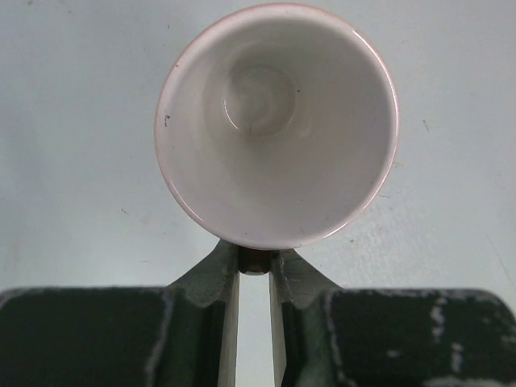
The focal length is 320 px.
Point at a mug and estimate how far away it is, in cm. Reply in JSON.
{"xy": [276, 121], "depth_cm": 16.5}
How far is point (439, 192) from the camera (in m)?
0.26
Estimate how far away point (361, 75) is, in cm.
9.7
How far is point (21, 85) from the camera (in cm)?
21.3
